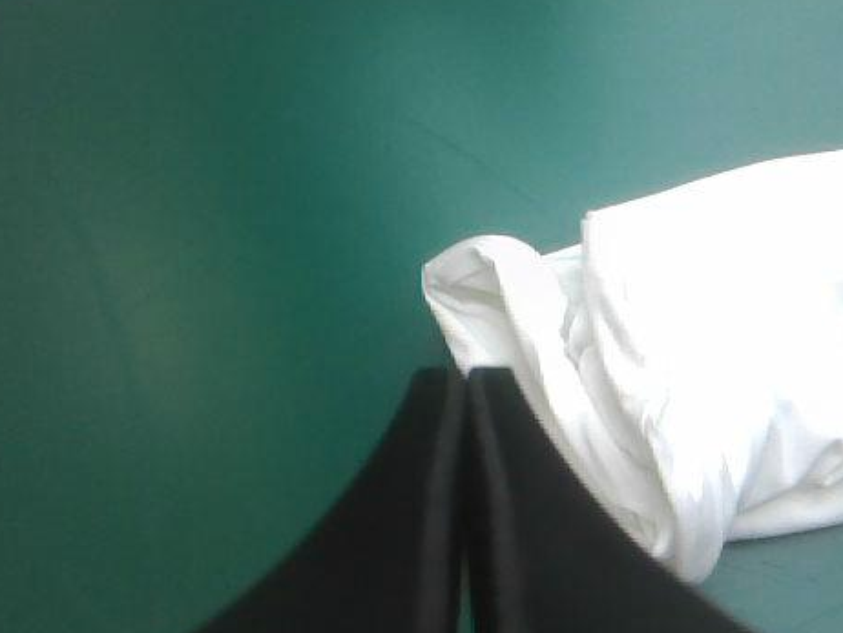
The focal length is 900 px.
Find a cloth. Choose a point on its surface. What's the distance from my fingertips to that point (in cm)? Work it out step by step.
Where the fingertips would meet: pixel (475, 430), depth ~ 12.0 cm
Cloth: pixel (792, 411), depth ~ 37.3 cm
Forward = object depth - fingertip depth = 37.3 - 12.0 = 25.3 cm
Right of the fingertips ~ 13.4 cm
Down from the fingertips ~ 5.8 cm
Distance = sqrt(forward**2 + right**2 + down**2) = sqrt(25.3**2 + 13.4**2 + 5.8**2) = 29.2 cm
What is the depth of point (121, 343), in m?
0.48
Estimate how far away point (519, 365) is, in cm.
39.6
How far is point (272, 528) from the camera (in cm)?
42.8
